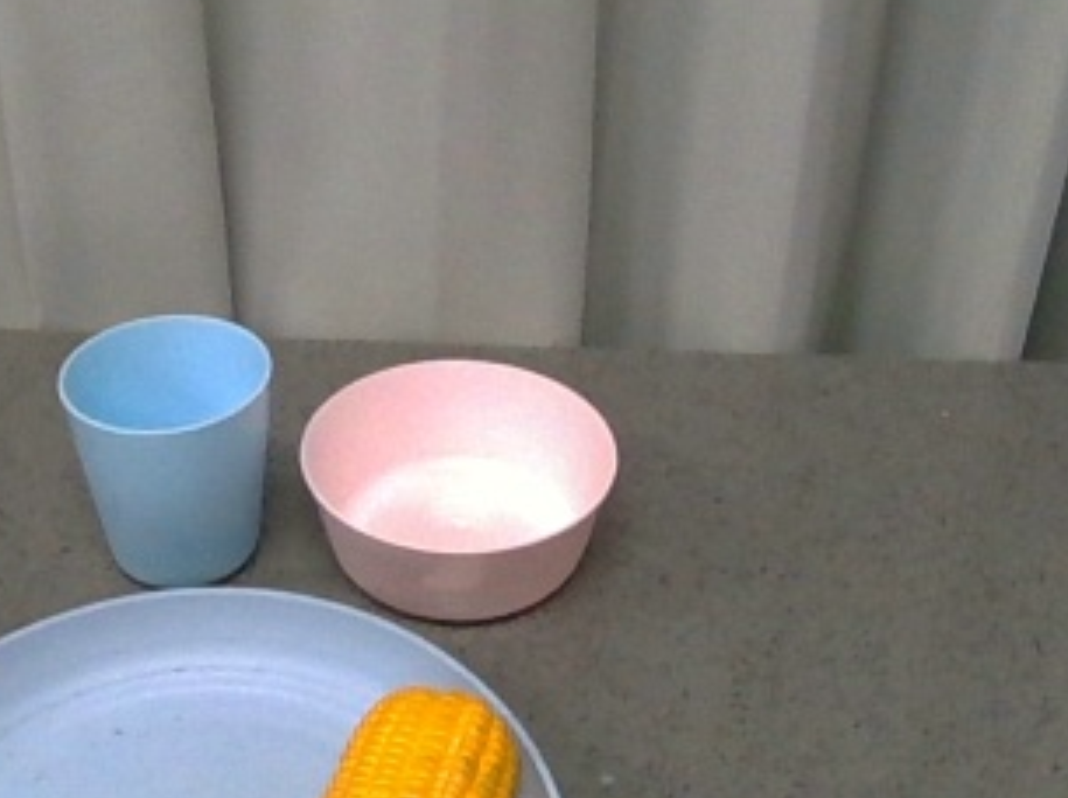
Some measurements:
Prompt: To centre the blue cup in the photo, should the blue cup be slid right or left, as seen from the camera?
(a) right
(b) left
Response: (a) right

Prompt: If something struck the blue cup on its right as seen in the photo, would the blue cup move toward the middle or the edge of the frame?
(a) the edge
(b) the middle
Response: (a) the edge

